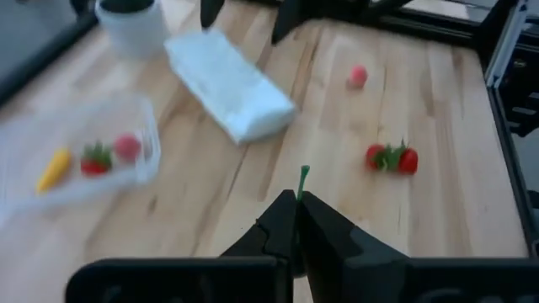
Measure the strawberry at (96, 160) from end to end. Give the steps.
True size ~ 3.9 cm
Endpoints: (96, 143), (96, 175)
Apparent size = 175 - 143 = 32 px
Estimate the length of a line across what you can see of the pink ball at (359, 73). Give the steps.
True size ~ 3.3 cm
Endpoints: (355, 86), (362, 66)
Apparent size = sqrt((362 - 355)**2 + (86 - 66)**2) = 21 px
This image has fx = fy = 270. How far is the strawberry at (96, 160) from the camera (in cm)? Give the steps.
Depth = focal length * true size / apparent size = 270 * 3.9 / 32 = 32.9 cm
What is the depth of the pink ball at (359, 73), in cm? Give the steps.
Depth = focal length * true size / apparent size = 270 * 3.3 / 21 = 42.4 cm
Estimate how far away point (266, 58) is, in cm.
48.7
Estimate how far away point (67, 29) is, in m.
0.47
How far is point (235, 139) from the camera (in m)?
0.37
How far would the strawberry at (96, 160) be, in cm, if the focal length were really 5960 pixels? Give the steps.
Depth = focal length * true size / apparent size = 5960 * 3.9 / 32 = 726.4 cm
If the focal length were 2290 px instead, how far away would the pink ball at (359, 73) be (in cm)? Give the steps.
Depth = focal length * true size / apparent size = 2290 * 3.3 / 21 = 359.9 cm
